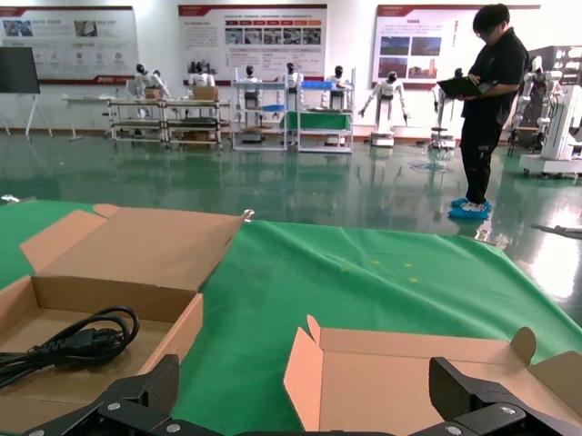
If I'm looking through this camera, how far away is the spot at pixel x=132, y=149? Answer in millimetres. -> 5042 mm
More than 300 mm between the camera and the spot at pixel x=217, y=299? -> yes
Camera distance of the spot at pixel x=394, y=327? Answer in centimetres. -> 46.7 cm
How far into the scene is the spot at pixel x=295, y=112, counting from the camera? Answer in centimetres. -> 458.3 cm
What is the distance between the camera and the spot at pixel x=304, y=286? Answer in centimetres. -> 56.0 cm
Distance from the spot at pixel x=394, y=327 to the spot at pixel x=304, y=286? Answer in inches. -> 6.0 in
